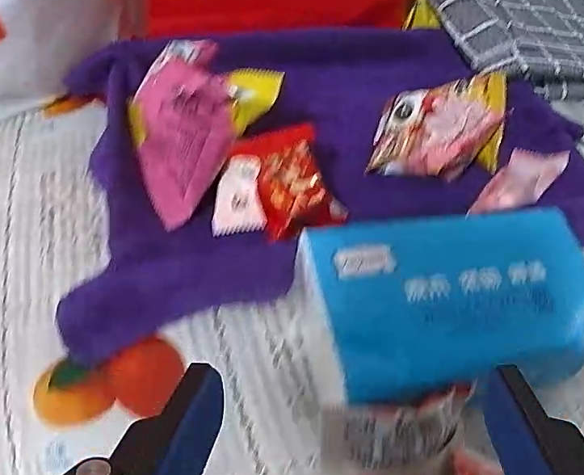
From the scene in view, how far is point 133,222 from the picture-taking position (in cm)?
25.8

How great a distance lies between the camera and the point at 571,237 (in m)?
0.25

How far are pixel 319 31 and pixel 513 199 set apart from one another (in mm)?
210

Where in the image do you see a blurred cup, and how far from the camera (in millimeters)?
[403, 436], 190 millimeters

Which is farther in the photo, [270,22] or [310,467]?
[270,22]

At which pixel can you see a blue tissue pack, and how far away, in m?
[450,299], 0.214 m

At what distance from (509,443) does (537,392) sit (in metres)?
0.19

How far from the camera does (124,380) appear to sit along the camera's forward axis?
9.34 inches

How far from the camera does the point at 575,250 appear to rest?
0.788 feet

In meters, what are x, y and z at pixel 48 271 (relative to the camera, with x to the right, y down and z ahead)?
(-0.145, 0.019, 0.270)

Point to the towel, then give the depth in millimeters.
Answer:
(169, 282), 241 millimeters

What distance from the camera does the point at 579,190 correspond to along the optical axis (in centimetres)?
31.1

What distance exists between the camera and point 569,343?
20.9 centimetres

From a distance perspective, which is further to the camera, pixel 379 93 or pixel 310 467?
pixel 379 93

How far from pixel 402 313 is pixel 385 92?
0.777ft

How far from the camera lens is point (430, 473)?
7.75 inches

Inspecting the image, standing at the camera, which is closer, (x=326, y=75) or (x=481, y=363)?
(x=481, y=363)

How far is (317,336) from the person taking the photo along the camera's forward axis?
0.743 feet

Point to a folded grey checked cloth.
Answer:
(548,7)

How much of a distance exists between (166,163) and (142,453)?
0.23 m

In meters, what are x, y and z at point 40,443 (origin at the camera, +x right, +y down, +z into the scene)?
(-0.128, 0.100, 0.210)
